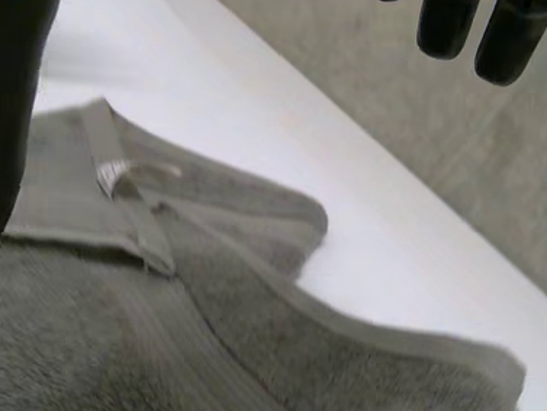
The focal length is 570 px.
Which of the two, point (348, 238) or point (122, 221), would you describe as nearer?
point (122, 221)

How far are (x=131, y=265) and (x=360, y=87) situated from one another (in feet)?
1.68

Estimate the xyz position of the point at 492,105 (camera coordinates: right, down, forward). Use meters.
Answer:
(0.243, -0.111, 0.630)

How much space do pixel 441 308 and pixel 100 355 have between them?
0.30 metres

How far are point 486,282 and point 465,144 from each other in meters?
0.18

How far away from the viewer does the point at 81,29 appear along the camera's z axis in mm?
524

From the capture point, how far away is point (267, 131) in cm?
56.2

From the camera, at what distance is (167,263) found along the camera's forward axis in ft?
1.01

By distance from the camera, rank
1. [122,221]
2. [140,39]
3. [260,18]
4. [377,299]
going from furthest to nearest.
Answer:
[260,18] → [140,39] → [377,299] → [122,221]

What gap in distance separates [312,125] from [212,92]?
0.13m

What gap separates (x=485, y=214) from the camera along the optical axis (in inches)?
25.32

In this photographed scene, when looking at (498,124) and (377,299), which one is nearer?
(377,299)

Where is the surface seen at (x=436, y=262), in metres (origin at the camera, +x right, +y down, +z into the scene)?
(0.149, 0.052, 0.524)

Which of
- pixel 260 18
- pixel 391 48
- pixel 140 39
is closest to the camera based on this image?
pixel 140 39

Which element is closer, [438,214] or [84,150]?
[84,150]

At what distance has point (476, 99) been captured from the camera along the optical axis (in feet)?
2.10

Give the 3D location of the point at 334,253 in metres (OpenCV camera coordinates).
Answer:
(0.047, 0.037, 0.443)

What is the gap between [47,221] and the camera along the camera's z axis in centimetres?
29.4

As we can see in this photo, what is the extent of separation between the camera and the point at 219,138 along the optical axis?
49.5 cm

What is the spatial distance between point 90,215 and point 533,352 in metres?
0.38

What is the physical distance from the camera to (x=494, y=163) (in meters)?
0.63

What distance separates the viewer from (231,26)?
0.80 metres

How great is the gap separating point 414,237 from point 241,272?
0.893 feet
